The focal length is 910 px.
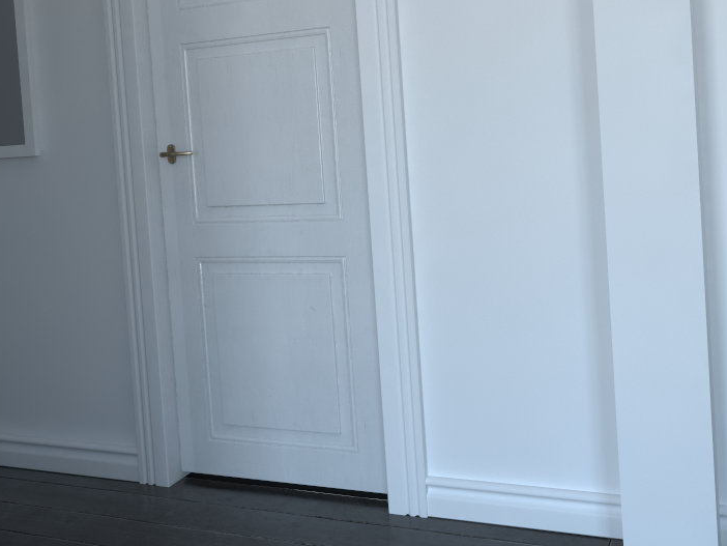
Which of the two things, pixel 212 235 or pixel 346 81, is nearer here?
pixel 346 81

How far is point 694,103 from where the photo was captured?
85.7 inches

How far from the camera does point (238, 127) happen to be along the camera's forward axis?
2938 millimetres

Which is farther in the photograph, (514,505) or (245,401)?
(245,401)

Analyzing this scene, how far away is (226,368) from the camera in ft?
10.2

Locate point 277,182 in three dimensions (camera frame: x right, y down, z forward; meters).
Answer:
(-0.28, -0.29, 2.92)

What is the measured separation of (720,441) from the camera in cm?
250

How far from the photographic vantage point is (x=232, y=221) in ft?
9.87

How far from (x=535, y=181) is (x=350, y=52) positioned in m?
0.70

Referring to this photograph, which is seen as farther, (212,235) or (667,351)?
(212,235)

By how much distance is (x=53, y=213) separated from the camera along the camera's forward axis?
3220 millimetres

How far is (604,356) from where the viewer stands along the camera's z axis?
257cm

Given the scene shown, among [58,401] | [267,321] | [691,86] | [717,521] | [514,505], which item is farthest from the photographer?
[58,401]

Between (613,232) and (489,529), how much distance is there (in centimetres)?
97

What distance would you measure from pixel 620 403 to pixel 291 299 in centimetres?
109

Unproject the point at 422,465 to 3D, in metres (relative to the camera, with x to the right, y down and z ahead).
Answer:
(0.17, 0.57, 2.81)

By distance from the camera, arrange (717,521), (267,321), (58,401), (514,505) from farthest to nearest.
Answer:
(58,401), (267,321), (514,505), (717,521)

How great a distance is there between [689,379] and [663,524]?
38cm

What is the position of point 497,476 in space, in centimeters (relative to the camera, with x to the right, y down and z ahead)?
(39, 58, 275)

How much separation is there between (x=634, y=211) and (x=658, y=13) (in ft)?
1.59

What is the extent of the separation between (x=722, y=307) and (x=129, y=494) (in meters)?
1.96

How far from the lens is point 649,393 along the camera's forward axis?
7.68ft

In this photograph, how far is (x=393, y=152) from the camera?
2670mm
